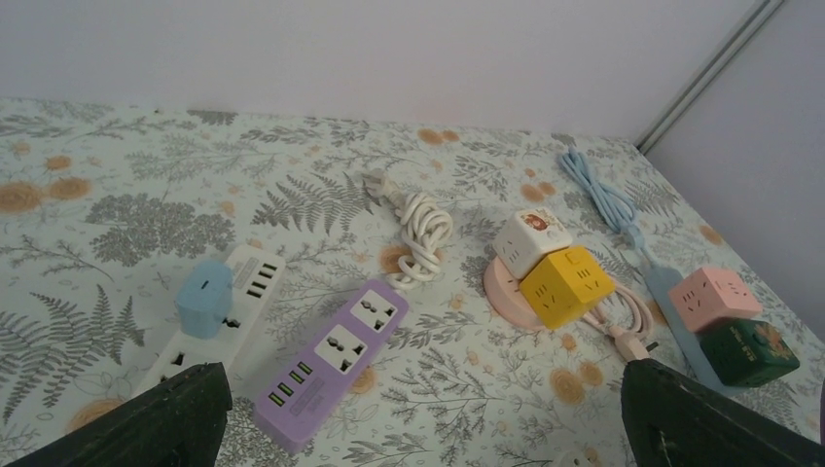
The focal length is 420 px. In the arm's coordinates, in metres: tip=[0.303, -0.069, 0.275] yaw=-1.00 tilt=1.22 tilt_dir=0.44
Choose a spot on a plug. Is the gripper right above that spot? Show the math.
Plug: at (204, 294)
Going straight down, the gripper lands: below the picture
Offset right in the picture ≈ -0.097 m
Offset up in the picture ≈ 0.135 m
Picture right, in the arm's axes = (cos(yaw), sin(yaw)) = (cos(-1.00), sin(-1.00)) = (0.540, -0.841)
Picture up, in the arm's axes = (-sin(yaw), cos(yaw)) = (0.841, 0.540)
Move = offset right × picture right + offset up × picture up = -0.097 × (0.540, -0.841) + 0.135 × (0.841, 0.540) = (0.061, 0.154) m
Target = tip + move = (0.303, -0.069) + (0.061, 0.154) = (0.364, 0.085) m
Length of the move = √(0.061² + 0.154²) = 0.166 m
Lined up (within 0.02 m)? 0.166 ≥ 0.02, so no
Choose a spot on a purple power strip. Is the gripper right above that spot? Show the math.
Purple power strip: at (302, 396)
Going straight down, the gripper lands: below the picture
Offset right in the picture ≈ -0.015 m
Offset up in the picture ≈ 0.089 m
Picture right, in the arm's axes = (cos(yaw), sin(yaw)) = (cos(-1.00), sin(-1.00)) = (0.540, -0.841)
Picture up, in the arm's axes = (-sin(yaw), cos(yaw)) = (0.841, 0.540)
Move = offset right × picture right + offset up × picture up = -0.015 × (0.540, -0.841) + 0.089 × (0.841, 0.540) = (0.067, 0.061) m
Target = tip + move = (0.303, -0.069) + (0.067, 0.061) = (0.370, -0.008) m
Length of the move = √(0.067² + 0.061²) = 0.091 m
Lined up (within 0.02 m)? 0.091 ≥ 0.02, so no
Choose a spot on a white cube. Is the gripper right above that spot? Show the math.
White cube: at (534, 235)
Going straight down, the gripper lands: below the picture
Offset right in the picture ≈ 0.186 m
Offset up in the picture ≈ 0.262 m
Picture right, in the arm's axes = (cos(yaw), sin(yaw)) = (cos(-1.00), sin(-1.00)) = (0.540, -0.841)
Picture up, in the arm's axes = (-sin(yaw), cos(yaw)) = (0.841, 0.540)
Move = offset right × picture right + offset up × picture up = 0.186 × (0.540, -0.841) + 0.262 × (0.841, 0.540) = (0.321, -0.015) m
Target = tip + move = (0.303, -0.069) + (0.321, -0.015) = (0.624, -0.084) m
Length of the move = √(0.321² + (-0.015)²) = 0.321 m
Lined up (within 0.02 m)? 0.321 ≥ 0.02, so no
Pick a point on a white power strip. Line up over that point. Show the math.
White power strip: at (256, 267)
Going straight down, the gripper lands: below the picture
Offset right in the picture ≈ -0.076 m
Offset up in the picture ≈ 0.197 m
Picture right, in the arm's axes = (cos(yaw), sin(yaw)) = (cos(-1.00), sin(-1.00)) = (0.540, -0.841)
Picture up, in the arm's axes = (-sin(yaw), cos(yaw)) = (0.841, 0.540)
Move = offset right × picture right + offset up × picture up = -0.076 × (0.540, -0.841) + 0.197 × (0.841, 0.540) = (0.125, 0.170) m
Target = tip + move = (0.303, -0.069) + (0.125, 0.170) = (0.428, 0.101) m
Length of the move = √(0.125² + 0.170²) = 0.211 m
Already lined up (within 0.02 m)? 0.211 ≥ 0.02, so no
